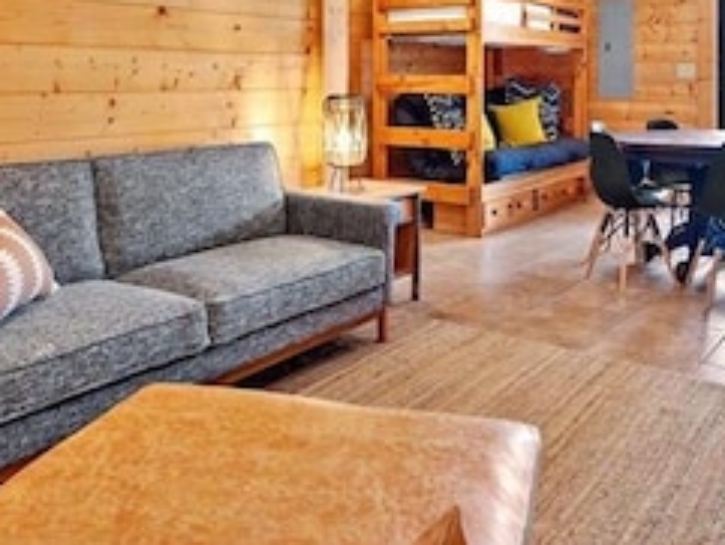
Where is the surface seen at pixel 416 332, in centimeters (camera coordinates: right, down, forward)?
(26, 24, 350)

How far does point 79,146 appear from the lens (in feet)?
10.5

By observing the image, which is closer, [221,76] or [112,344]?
[112,344]

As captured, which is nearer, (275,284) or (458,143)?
(275,284)

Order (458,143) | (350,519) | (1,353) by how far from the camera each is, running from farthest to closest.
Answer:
(458,143)
(1,353)
(350,519)

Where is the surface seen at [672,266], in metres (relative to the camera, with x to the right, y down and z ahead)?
(1.80, -0.04, 4.31)

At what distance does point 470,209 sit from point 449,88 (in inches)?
34.1

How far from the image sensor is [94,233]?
9.65 ft

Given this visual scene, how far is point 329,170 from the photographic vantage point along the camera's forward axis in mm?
4224

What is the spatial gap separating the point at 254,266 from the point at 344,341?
68 centimetres

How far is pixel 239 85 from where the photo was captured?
3733mm

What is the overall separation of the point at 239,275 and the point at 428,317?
116cm

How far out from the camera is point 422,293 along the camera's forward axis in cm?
408

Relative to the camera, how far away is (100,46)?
317 cm

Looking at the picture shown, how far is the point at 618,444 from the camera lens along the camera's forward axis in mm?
2450

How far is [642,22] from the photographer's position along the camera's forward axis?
631 cm

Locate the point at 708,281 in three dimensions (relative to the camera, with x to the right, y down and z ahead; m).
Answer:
(1.86, 0.04, 3.98)

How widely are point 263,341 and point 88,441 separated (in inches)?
49.9

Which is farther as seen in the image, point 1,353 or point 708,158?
point 708,158

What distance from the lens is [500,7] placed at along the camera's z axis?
5249 millimetres

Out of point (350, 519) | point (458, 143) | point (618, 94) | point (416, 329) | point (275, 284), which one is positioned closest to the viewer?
point (350, 519)

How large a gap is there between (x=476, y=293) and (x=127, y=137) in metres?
1.86

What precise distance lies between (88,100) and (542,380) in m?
2.10
